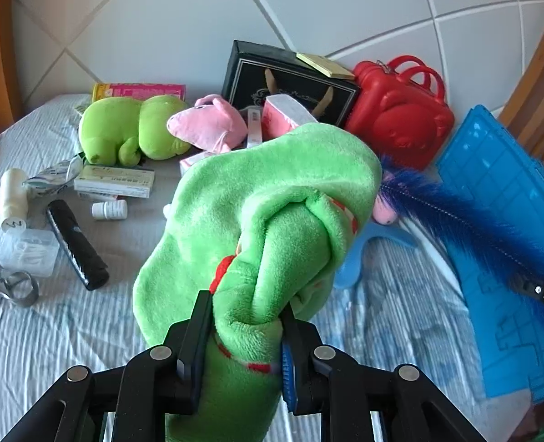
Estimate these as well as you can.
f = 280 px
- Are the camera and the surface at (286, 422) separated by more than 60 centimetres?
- No.
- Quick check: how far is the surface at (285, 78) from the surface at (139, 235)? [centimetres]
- 41.0 centimetres.
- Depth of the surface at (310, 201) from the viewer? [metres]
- 0.115 metres.
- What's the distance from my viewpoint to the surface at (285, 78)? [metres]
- 0.521 metres.
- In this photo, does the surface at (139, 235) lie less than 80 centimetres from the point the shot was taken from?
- Yes.
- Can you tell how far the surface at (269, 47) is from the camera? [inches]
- 21.3 inches.
